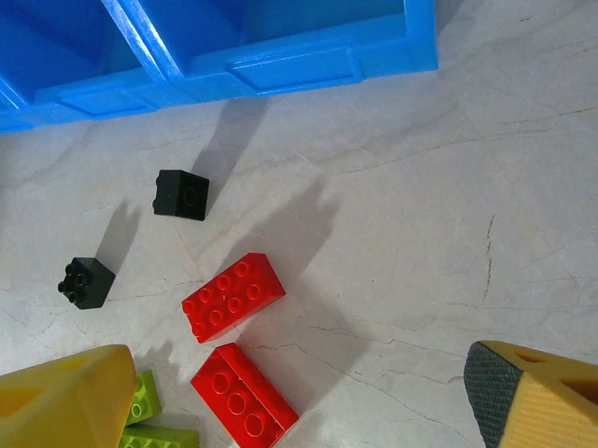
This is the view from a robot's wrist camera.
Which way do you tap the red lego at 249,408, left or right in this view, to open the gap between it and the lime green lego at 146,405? right
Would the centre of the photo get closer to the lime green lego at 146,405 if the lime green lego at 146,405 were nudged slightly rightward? yes
